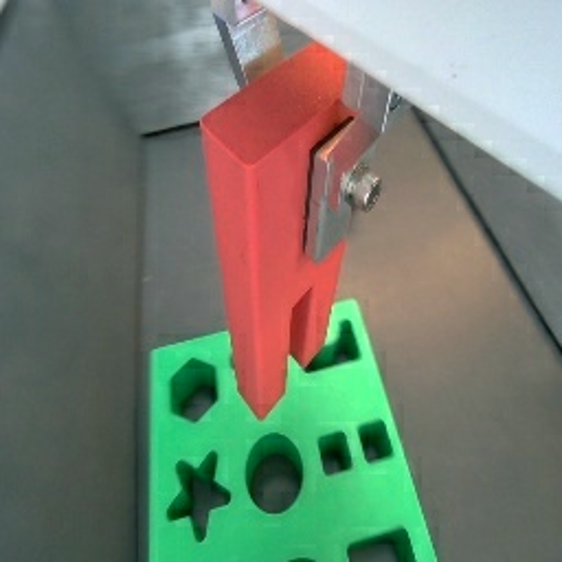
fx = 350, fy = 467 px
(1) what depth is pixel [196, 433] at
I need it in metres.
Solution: 0.326
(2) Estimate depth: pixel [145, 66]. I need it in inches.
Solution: 23.4
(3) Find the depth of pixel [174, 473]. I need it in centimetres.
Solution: 31.0
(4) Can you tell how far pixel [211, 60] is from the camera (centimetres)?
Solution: 61.2
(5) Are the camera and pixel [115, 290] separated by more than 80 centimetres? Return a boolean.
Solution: false
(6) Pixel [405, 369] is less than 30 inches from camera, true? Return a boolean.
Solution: true
